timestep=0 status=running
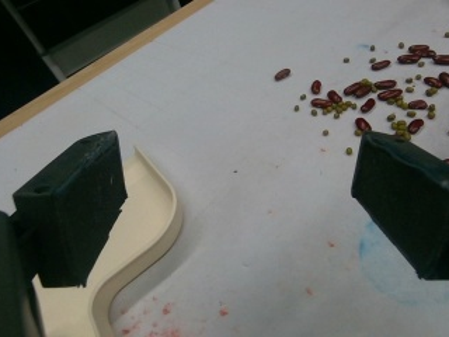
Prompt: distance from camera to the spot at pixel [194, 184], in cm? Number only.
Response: 22.5

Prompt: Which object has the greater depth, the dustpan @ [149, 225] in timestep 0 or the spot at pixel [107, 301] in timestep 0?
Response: dustpan @ [149, 225] in timestep 0

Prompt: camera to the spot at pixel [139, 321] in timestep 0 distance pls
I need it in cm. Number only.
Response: 16.7

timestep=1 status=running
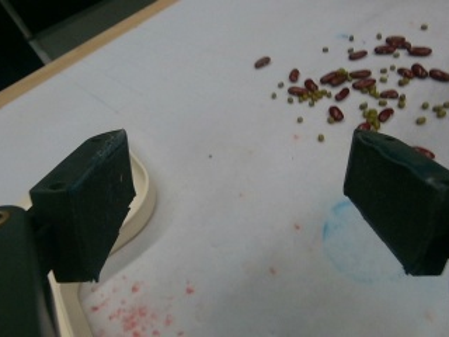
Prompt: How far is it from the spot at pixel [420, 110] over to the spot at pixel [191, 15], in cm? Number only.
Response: 30.8

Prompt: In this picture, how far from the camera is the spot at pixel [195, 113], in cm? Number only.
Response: 26.5

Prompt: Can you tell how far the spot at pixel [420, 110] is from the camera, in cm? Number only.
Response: 20.9

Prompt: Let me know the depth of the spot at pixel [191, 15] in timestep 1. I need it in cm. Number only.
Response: 40.1

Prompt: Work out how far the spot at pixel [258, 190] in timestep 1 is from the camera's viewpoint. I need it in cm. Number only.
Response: 19.7

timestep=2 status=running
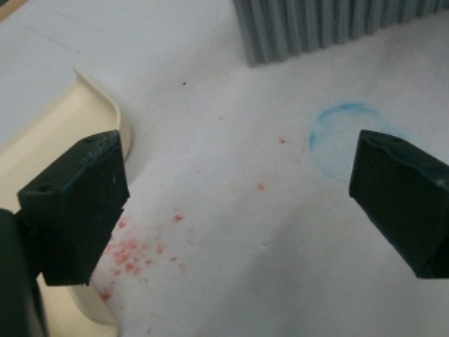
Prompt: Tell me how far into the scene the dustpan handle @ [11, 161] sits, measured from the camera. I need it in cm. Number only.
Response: 21.2

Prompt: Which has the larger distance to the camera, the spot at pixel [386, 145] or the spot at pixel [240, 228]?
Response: spot at pixel [240, 228]

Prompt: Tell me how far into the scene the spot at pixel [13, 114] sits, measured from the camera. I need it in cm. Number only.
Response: 24.5

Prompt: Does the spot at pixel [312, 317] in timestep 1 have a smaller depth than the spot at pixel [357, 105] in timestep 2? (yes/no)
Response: yes

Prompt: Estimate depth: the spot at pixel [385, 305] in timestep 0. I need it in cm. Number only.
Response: 14.3

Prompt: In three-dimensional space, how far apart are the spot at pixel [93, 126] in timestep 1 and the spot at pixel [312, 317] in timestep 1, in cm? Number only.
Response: 24.7

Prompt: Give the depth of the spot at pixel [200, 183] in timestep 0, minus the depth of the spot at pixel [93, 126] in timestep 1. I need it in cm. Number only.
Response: -6.3

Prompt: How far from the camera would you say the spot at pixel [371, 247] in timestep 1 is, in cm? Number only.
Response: 15.7

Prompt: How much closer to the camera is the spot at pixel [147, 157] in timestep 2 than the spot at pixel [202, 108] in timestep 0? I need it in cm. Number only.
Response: 10.2

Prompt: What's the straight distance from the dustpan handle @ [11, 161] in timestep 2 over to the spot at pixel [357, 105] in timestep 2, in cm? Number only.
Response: 22.8

